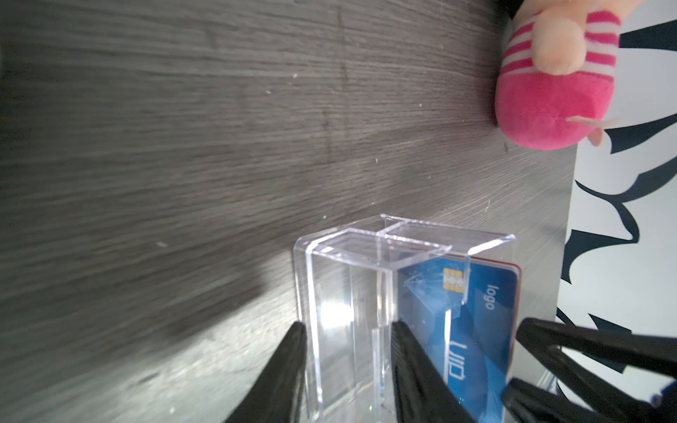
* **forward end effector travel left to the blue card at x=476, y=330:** 1.2 cm.
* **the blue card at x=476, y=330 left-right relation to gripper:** Right.
